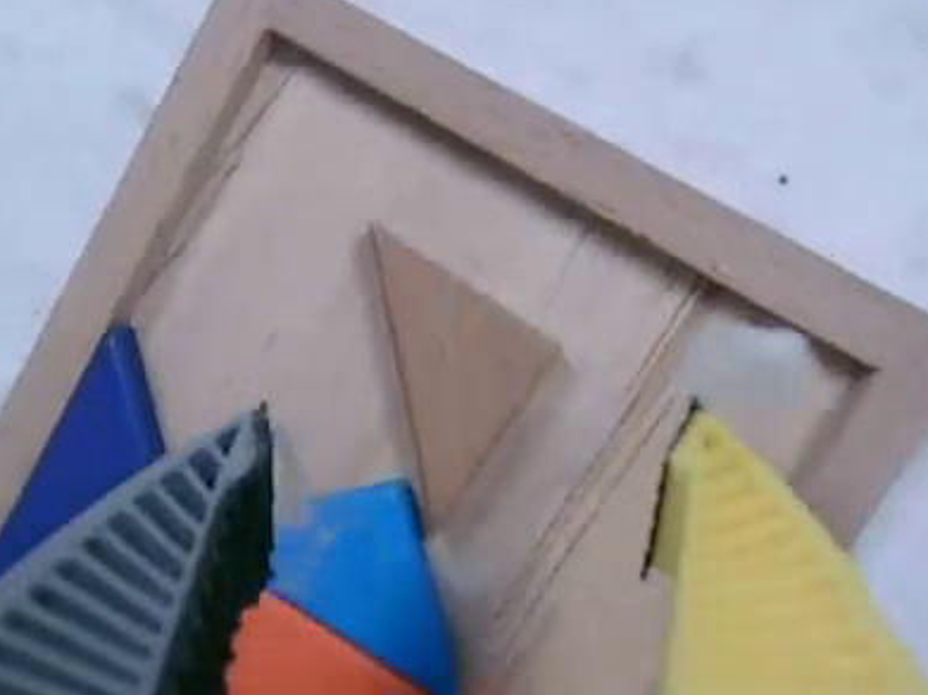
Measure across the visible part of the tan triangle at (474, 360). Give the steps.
Real size ≈ 2.5 cm
Edges: (401, 375), (555, 344)
Apparent size = √((555 - 401)² + (375 - 344)²) = 157 px
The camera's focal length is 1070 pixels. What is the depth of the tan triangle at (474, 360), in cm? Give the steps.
Depth = focal length · real size / apparent size = 1070 · 2.5 / 157 = 17.0 cm
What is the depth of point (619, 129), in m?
0.165
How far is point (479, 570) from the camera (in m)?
0.168
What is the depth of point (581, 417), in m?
0.166
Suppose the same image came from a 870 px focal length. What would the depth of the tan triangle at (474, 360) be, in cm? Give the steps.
Depth = focal length · real size / apparent size = 870 · 2.5 / 157 = 13.9 cm
